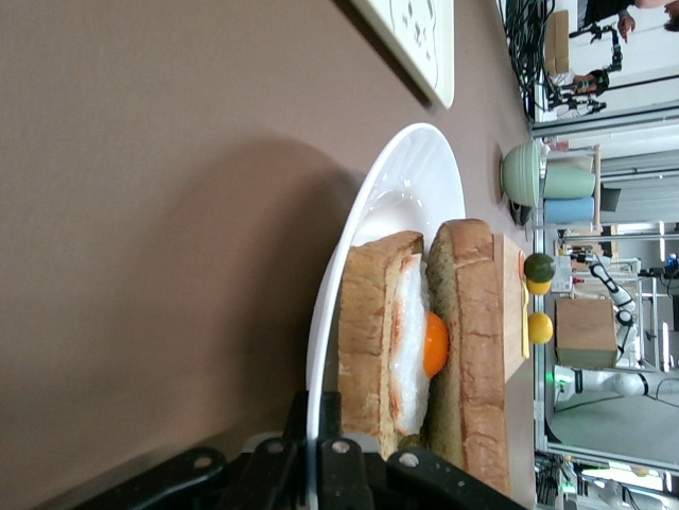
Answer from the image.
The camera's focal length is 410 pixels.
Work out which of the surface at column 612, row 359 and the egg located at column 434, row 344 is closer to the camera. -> The egg located at column 434, row 344 is nearer the lens.
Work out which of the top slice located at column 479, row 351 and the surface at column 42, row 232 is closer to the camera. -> The surface at column 42, row 232 is nearer the lens.
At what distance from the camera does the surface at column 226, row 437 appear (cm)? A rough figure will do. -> 15 cm, roughly.
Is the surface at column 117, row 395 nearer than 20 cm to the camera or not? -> yes
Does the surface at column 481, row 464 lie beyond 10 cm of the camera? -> yes
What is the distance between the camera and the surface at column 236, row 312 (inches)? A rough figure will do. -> I'd estimate 6 in.
